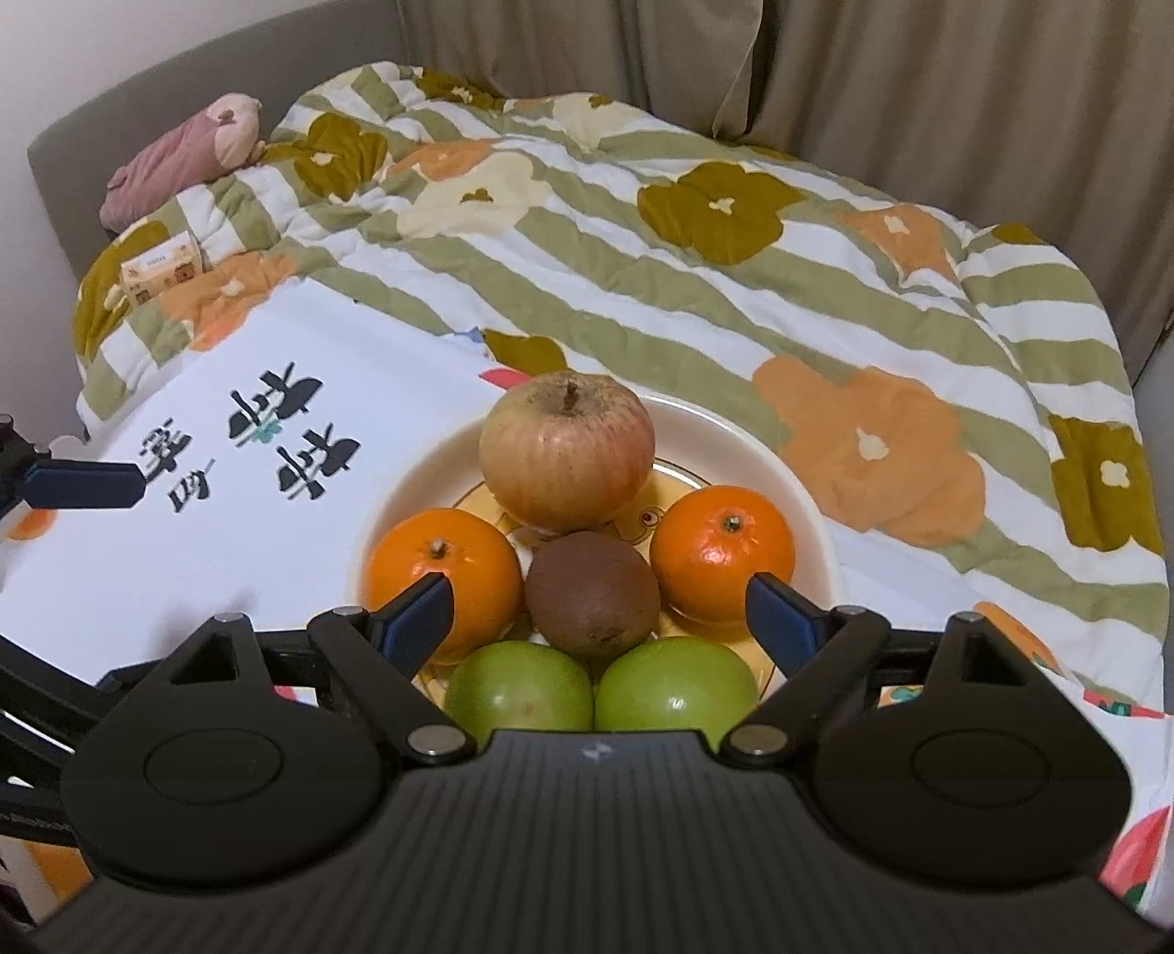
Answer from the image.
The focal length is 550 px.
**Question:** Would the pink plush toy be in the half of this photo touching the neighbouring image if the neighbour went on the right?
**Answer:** no

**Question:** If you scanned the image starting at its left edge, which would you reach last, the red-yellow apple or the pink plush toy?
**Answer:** the red-yellow apple

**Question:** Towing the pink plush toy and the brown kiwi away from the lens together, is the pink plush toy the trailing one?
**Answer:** no

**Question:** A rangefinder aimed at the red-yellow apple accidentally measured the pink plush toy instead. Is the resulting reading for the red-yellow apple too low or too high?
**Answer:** too high

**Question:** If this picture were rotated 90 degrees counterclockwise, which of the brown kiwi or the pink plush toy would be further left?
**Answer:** the pink plush toy

